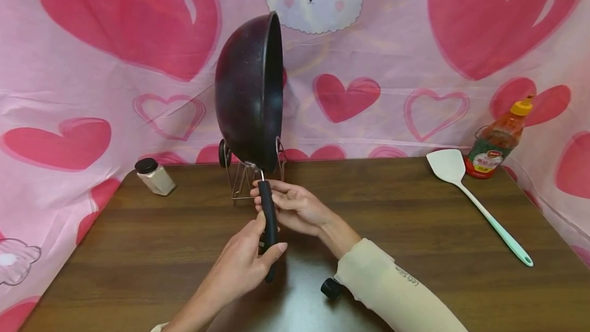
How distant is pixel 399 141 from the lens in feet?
2.175

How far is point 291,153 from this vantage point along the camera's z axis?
681mm

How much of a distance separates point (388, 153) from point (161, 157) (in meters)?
0.632

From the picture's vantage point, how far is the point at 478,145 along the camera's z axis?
0.567 meters

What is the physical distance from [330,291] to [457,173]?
0.450 meters

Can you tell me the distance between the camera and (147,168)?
0.578 meters

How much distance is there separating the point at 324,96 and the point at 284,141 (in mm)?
171

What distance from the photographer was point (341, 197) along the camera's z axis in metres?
0.594

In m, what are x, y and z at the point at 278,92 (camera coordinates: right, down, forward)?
(-0.036, -0.185, 0.567)

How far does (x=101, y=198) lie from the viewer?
2.086 ft

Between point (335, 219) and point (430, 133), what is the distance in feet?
1.345

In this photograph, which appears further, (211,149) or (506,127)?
(211,149)

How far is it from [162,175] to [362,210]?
0.471 meters

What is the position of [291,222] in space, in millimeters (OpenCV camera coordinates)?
(-5, 107, 429)

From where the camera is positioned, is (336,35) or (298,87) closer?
(336,35)

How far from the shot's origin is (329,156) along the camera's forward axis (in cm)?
68.8

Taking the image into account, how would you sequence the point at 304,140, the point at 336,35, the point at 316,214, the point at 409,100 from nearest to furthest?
the point at 316,214 < the point at 336,35 < the point at 409,100 < the point at 304,140

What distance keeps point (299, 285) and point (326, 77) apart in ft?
1.602

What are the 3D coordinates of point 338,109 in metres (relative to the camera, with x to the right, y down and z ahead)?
(0.109, -0.156, 0.614)

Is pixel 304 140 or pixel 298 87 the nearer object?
pixel 298 87

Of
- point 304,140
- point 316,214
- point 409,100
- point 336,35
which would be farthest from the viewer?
point 304,140

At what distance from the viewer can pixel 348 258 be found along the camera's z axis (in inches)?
14.46

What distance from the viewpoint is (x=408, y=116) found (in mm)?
599
